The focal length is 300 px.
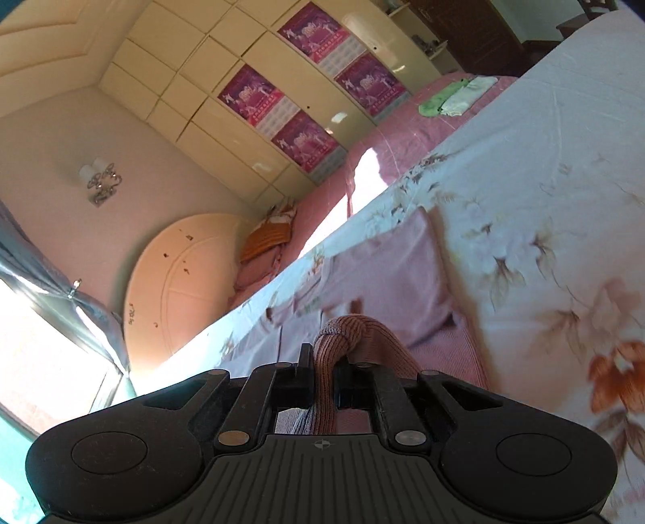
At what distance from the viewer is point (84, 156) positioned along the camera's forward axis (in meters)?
1.505

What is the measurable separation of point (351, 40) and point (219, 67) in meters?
1.103

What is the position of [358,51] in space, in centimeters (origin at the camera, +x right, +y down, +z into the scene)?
(28.1, -182.2, 189.3)

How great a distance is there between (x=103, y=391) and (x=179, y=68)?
249.5cm

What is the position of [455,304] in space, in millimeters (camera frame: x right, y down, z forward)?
(127, 24, 270)

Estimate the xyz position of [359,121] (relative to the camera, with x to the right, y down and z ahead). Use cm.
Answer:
(30.5, -132.7, 227.2)

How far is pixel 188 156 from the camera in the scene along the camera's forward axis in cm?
242.3

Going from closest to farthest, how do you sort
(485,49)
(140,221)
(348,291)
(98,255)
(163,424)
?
(163,424) < (348,291) < (98,255) < (140,221) < (485,49)

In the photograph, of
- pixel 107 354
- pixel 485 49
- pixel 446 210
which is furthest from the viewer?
pixel 485 49

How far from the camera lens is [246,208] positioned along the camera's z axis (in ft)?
8.806

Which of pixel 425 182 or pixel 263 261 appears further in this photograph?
pixel 263 261

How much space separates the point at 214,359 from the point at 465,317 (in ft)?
2.062

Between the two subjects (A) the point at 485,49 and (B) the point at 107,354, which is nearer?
(B) the point at 107,354

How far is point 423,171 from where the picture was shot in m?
0.462

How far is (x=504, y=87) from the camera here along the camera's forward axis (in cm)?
88.0

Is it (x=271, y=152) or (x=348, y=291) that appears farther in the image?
(x=271, y=152)

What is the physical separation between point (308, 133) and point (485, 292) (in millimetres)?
2461

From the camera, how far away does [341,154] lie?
8.078 ft

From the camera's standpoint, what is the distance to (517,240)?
252 millimetres

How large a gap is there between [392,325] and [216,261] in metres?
1.824

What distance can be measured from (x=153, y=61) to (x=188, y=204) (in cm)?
144.8

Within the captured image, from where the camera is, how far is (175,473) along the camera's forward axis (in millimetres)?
43

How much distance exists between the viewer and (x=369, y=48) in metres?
1.872
